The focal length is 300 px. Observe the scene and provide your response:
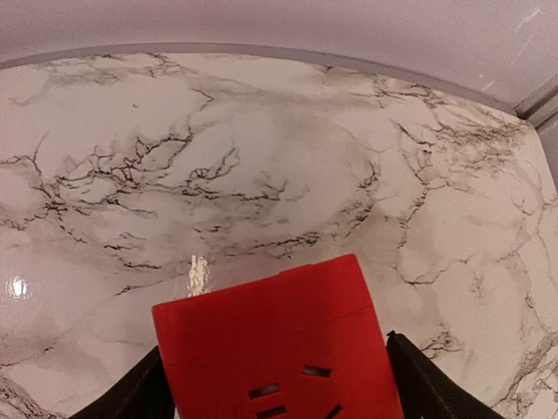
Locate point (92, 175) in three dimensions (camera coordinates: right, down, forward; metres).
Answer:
(-0.092, -0.016, 0.136)

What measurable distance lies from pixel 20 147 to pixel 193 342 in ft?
0.529

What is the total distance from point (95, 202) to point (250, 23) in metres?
0.151

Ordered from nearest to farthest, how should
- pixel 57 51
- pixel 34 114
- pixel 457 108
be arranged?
pixel 34 114
pixel 57 51
pixel 457 108

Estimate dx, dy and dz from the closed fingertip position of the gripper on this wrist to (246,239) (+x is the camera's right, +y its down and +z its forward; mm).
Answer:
(-13, -37, 44)

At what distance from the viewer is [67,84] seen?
0.153 m

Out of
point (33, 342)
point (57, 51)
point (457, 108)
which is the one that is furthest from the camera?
point (457, 108)

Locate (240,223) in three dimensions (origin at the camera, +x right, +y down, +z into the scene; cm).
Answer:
(-1.5, 0.7, 14.0)

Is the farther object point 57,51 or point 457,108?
point 457,108

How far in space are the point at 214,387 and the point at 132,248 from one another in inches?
3.34

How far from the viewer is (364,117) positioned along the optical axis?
17.6 centimetres

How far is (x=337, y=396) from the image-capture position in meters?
0.066

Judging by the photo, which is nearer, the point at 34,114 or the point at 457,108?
the point at 34,114

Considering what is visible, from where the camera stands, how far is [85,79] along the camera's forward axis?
156mm

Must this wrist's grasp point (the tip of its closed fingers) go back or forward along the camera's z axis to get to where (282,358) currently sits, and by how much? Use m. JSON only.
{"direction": "back", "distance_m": 0.025}

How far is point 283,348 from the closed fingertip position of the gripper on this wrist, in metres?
0.030

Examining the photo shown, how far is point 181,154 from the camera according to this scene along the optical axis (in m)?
0.147

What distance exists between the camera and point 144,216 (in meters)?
0.134

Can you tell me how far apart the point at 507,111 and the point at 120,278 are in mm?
348

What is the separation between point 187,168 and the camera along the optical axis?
14.6 cm

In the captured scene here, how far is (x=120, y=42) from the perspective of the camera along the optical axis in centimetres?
17.3

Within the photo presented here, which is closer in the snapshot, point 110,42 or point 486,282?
point 486,282

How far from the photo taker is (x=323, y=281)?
77mm

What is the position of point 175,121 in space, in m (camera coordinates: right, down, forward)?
(-0.052, -0.046, 0.154)

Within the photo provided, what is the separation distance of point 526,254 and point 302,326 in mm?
201

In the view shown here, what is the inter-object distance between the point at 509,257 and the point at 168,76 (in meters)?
0.253

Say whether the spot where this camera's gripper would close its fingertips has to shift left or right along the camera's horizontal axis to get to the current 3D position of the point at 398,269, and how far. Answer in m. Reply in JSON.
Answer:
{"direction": "right", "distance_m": 0.065}
